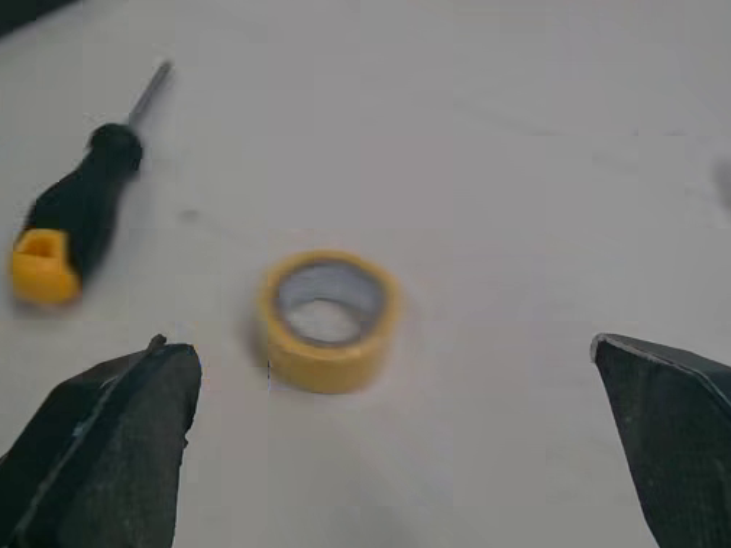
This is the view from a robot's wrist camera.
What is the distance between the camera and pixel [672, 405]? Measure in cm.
7.6

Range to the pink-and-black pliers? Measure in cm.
not in this picture

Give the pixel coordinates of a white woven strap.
not found

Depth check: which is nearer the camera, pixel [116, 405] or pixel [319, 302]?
pixel [116, 405]

